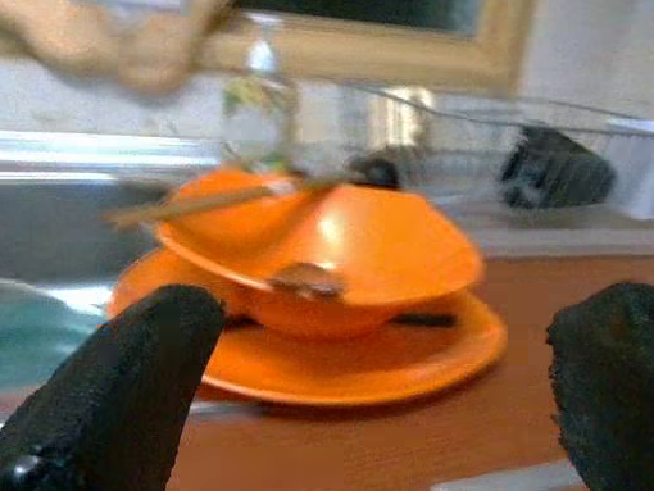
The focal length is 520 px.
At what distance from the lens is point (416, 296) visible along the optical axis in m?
0.244

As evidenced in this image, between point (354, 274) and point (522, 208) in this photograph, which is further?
point (522, 208)

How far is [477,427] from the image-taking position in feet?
0.835

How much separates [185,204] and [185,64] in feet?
1.321

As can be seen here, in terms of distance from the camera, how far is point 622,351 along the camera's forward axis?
7.4 cm

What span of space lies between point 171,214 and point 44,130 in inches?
17.62

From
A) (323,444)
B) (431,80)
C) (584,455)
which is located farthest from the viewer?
(431,80)

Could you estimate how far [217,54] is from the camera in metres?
0.654

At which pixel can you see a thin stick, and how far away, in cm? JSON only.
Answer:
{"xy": [177, 204], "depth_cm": 28.9}

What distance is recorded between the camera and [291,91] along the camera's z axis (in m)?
0.561

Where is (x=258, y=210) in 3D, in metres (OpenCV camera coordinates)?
(-0.050, -0.025, 0.375)

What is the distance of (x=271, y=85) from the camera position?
54.8 centimetres

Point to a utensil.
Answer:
(298, 274)

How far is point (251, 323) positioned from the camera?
308mm

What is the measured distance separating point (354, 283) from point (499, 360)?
0.108 metres

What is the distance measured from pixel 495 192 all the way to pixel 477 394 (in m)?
0.303

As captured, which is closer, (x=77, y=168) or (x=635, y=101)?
(x=77, y=168)

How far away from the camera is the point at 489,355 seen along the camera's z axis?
0.926ft

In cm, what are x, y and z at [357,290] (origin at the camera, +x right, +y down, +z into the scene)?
(2.1, 3.1, 35.3)
